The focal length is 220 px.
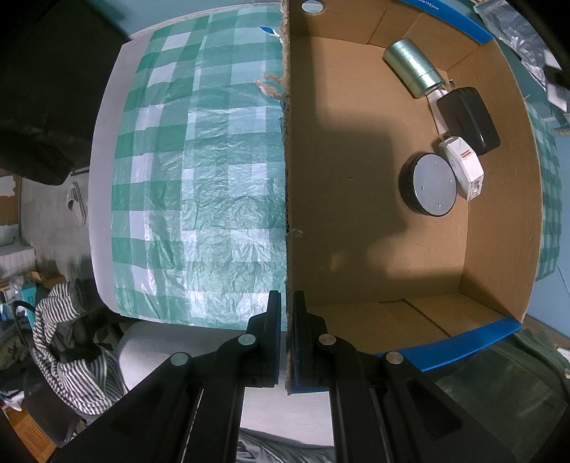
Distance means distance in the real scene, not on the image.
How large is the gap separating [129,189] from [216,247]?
122 mm

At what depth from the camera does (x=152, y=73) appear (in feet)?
0.554

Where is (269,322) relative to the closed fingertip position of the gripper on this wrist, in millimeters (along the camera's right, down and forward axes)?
(-6, 3, -36)

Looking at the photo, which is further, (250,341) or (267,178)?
(267,178)

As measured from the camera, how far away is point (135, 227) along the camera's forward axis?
19.5 centimetres

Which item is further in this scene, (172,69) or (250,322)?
(172,69)

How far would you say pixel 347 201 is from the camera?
0.192 meters

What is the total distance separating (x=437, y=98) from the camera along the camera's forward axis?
0.524 feet

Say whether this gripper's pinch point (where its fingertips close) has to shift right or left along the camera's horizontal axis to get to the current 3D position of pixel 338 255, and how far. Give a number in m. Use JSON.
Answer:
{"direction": "right", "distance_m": 0.051}

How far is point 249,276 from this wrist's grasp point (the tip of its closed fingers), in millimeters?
78

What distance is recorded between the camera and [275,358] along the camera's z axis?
0.246ft

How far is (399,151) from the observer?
0.607 feet

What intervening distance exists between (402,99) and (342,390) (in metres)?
0.260

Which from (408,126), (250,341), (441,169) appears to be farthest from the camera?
(408,126)

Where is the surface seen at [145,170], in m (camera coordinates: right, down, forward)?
(-0.144, -0.073, 0.187)

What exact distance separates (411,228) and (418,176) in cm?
5.8

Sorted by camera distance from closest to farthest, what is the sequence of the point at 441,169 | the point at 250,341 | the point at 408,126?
the point at 250,341 < the point at 441,169 < the point at 408,126

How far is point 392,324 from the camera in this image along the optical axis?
0.156m

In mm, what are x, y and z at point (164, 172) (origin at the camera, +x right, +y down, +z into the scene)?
(-119, -68, 188)

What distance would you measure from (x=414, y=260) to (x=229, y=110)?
0.792ft

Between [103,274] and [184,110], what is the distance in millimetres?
216

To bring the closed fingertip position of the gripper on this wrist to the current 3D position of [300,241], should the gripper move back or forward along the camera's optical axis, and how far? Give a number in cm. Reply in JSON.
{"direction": "forward", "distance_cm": 6.5}

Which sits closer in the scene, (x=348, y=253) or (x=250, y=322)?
(x=250, y=322)

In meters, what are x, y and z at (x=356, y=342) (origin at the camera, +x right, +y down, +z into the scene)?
(0.052, 0.073, 0.138)

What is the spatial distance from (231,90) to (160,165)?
0.105 meters

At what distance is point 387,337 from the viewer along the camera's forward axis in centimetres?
13.8

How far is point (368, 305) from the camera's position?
0.196m
